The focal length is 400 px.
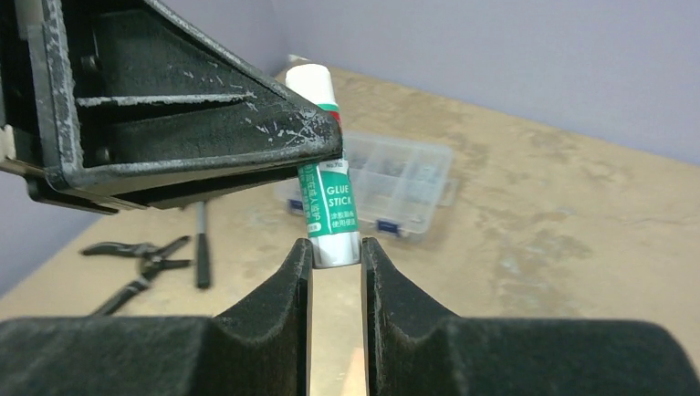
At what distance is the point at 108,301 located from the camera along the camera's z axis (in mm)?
480

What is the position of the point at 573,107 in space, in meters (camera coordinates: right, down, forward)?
(0.300, -0.122, 0.535)

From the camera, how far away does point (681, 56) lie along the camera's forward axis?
0.43m

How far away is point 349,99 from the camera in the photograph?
2.248 feet

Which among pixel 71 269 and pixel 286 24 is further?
pixel 286 24

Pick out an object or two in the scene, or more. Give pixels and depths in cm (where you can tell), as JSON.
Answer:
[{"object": "clear plastic compartment box", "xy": [396, 176]}, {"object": "glue stick", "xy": [328, 208], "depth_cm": 14.0}]

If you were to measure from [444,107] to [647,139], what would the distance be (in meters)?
0.27

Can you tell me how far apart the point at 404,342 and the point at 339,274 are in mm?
410

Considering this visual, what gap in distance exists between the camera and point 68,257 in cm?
55.2

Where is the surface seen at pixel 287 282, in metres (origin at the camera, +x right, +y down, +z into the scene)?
(-0.016, 0.021, 0.099)

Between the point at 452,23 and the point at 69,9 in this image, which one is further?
the point at 452,23

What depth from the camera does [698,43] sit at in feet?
1.35

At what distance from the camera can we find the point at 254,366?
0.177ft

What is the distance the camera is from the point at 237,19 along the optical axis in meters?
0.71

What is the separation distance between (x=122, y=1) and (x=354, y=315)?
366 mm

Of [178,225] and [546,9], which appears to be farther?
[178,225]

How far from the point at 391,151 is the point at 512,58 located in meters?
0.21

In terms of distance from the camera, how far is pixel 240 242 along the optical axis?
1.706ft
